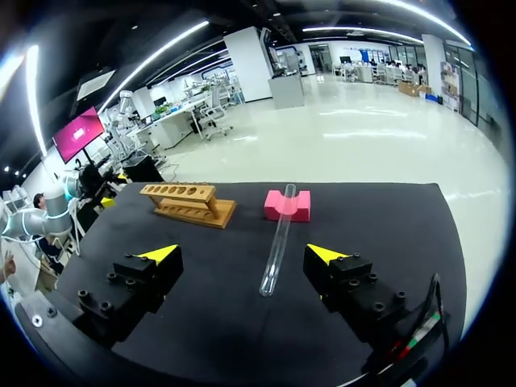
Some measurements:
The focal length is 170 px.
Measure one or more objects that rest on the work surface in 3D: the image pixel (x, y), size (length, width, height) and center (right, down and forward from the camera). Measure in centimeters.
1. pink block: [299, 206], [7.7, 4.4, 3.8], [5.7, 2.5, 30.7] cm

